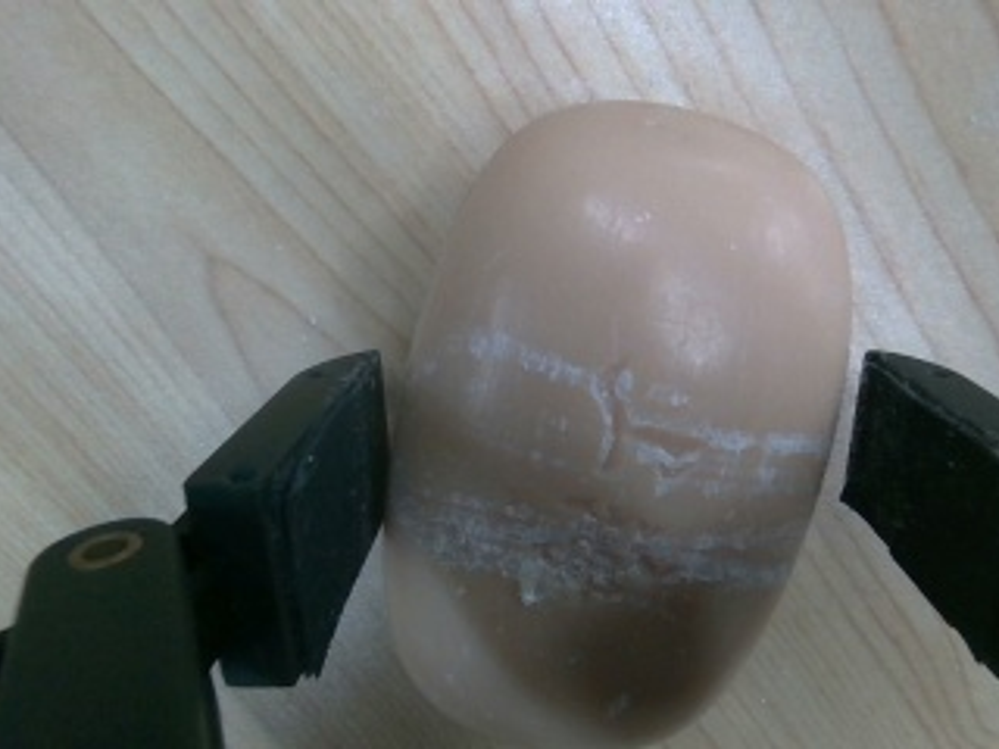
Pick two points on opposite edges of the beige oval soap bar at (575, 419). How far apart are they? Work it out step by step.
Actual size ~ 5.0 cm
Endpoints: (408, 376), (819, 483)
Size in pixels = sqrt((819 - 408)**2 + (483 - 376)**2) = 425 px
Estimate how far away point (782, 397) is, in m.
0.076
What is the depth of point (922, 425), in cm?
7.8
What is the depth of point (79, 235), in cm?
10.0
